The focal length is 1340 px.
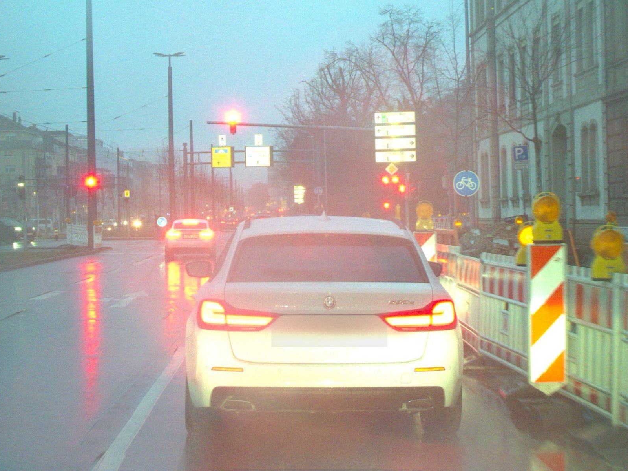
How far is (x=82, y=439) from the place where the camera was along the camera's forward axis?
7723 mm

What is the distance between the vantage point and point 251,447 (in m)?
7.70

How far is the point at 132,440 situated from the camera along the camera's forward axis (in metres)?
7.63

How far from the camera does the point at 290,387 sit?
7.71m

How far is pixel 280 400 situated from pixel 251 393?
0.55 feet

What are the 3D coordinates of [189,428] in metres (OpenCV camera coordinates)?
(-0.71, 1.10, 7.72)

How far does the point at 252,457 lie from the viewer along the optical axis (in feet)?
25.2

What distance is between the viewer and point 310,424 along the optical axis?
7747 mm

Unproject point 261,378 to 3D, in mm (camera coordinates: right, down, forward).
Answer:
(-303, 821, 7762)

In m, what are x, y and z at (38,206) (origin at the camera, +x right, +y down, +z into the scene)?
(-12.45, -1.32, 60.76)

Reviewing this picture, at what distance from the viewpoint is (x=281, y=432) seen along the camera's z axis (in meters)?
7.69

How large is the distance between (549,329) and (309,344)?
271 cm

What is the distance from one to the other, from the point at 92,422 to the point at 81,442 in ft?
0.47

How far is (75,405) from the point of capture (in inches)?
309

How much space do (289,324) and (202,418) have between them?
0.73 m

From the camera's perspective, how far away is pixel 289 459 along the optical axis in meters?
7.69

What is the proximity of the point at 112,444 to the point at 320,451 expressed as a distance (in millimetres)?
1188

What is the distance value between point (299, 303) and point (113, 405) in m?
1.22
